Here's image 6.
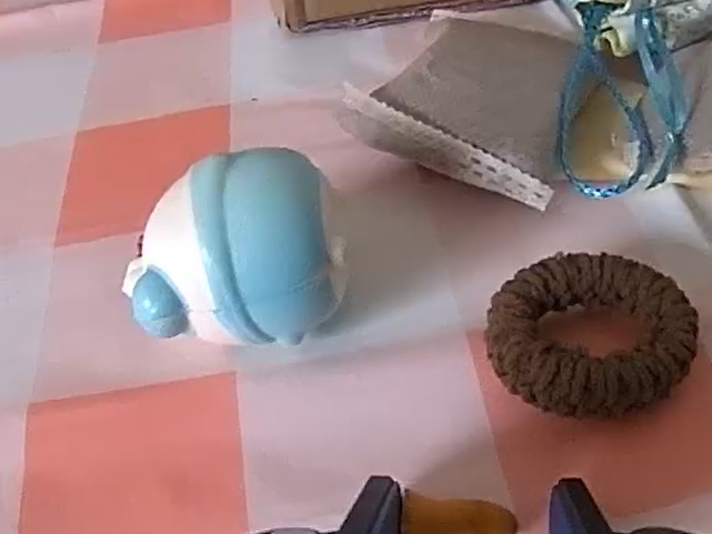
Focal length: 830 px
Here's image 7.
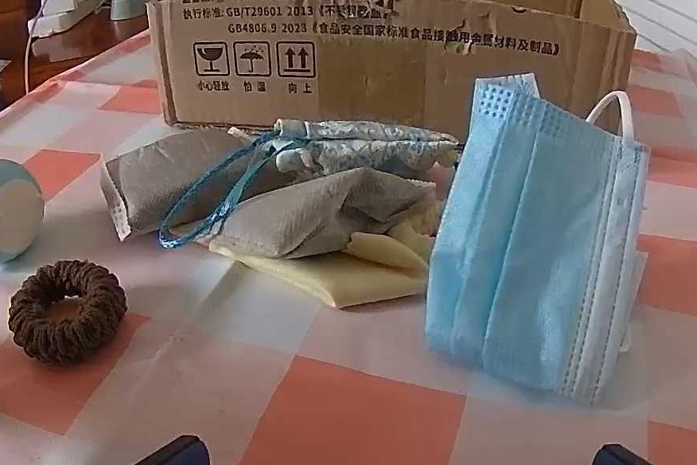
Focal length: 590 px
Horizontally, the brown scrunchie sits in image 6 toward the right.
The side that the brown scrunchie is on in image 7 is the left.
